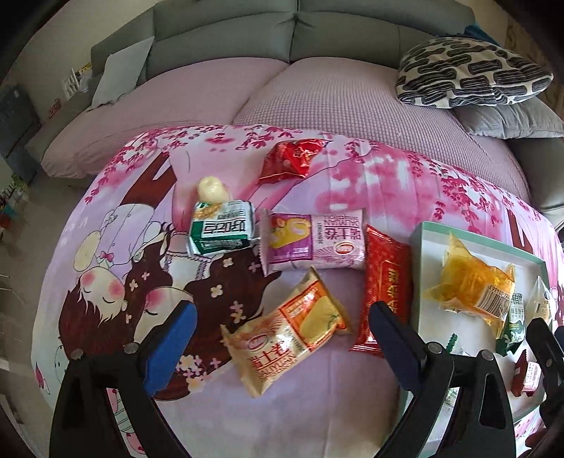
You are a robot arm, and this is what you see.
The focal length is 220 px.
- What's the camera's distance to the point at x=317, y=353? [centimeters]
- About 16.7 cm from the camera.
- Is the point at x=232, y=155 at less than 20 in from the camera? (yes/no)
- yes
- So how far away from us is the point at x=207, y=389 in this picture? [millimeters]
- About 155 mm.
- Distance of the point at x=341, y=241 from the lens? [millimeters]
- About 184 mm.
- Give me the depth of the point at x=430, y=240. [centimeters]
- It's about 20.0 cm away.
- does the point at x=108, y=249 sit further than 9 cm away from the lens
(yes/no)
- yes
